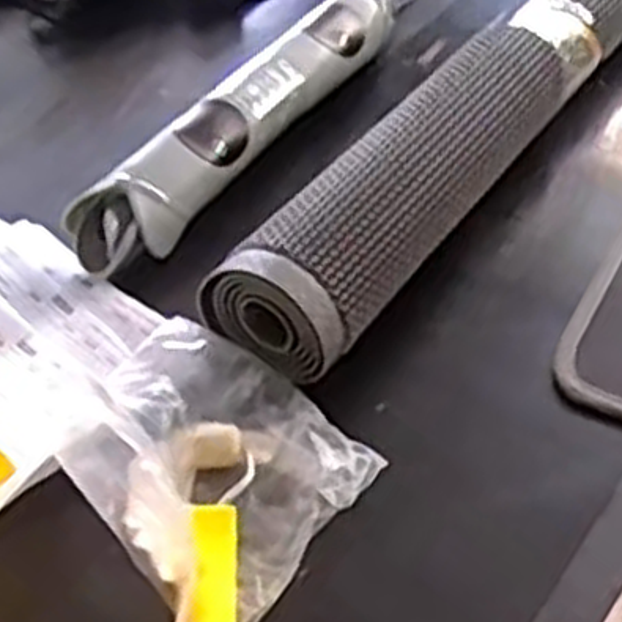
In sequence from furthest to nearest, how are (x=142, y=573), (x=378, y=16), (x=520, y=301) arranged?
(x=378, y=16) → (x=520, y=301) → (x=142, y=573)

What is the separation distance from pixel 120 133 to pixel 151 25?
160 millimetres

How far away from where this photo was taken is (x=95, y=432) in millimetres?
662

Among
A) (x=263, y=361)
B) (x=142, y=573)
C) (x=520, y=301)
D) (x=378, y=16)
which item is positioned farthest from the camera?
(x=378, y=16)

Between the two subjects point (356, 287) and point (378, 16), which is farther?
point (378, 16)

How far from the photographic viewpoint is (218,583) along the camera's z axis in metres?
0.61

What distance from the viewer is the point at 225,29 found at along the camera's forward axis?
3.273ft

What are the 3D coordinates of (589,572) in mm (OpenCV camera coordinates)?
(148, 138, 638)

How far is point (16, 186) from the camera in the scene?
33.12 inches

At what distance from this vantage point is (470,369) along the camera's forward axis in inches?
29.07

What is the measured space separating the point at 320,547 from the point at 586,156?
394 millimetres

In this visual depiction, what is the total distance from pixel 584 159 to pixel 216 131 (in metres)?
0.28

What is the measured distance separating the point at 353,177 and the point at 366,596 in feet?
0.93

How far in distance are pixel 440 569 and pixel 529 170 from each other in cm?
35.0

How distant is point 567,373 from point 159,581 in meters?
0.28

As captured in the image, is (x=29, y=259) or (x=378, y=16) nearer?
(x=29, y=259)

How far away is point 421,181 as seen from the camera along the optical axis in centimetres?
80.6

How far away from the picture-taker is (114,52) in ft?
3.21

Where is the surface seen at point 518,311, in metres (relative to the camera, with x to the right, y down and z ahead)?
(0.135, 0.000, 0.772)

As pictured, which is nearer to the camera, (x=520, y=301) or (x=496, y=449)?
(x=496, y=449)

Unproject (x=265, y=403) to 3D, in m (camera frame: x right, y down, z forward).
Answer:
(-0.027, 0.054, 0.701)

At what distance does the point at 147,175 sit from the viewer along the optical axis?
799 mm

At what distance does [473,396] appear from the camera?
2.378ft
